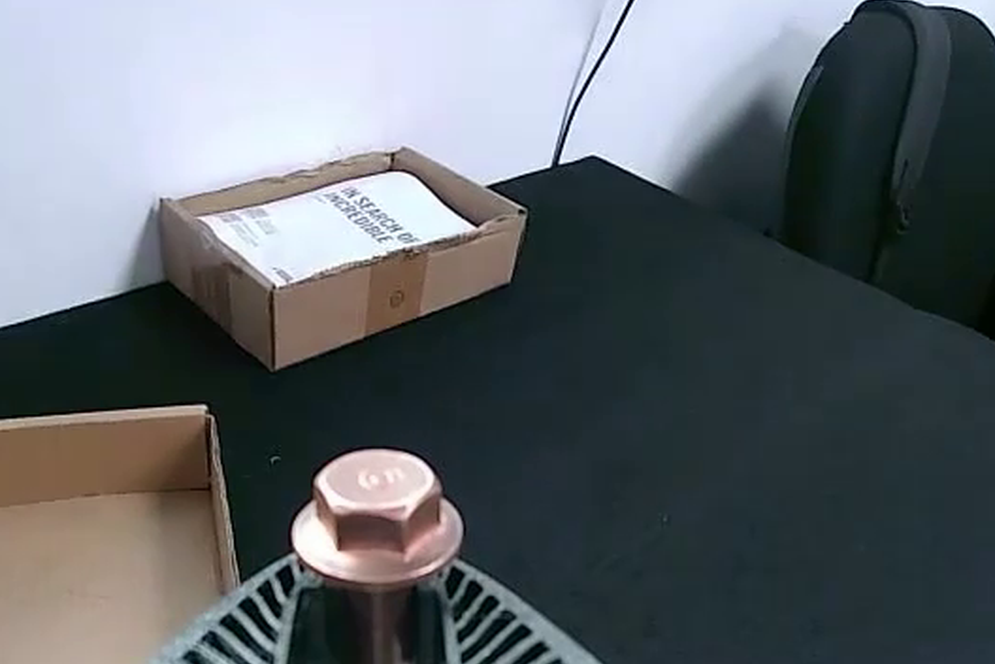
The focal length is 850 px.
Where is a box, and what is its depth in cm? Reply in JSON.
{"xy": [351, 302], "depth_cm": 46.4}
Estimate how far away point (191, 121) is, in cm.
47.3
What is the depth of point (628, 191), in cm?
72.3
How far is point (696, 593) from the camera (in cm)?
37.7
